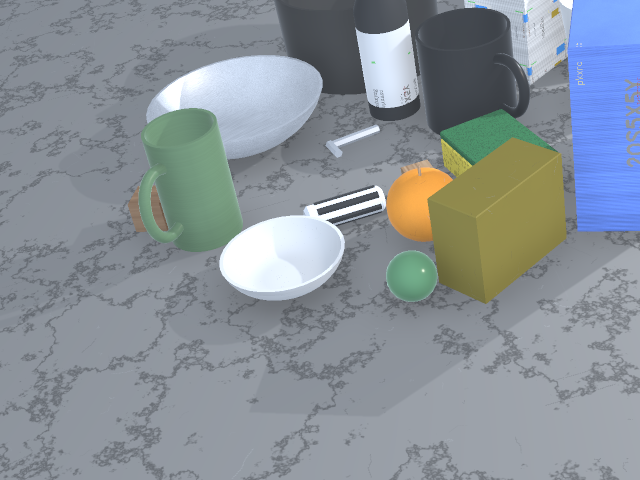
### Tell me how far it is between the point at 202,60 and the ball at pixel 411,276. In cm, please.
54.2

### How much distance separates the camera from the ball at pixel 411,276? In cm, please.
87.9

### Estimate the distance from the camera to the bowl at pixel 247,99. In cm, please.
120.6

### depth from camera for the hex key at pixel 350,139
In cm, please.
111.4

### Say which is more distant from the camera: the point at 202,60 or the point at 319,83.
point at 202,60

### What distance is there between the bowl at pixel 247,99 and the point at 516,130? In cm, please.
31.7

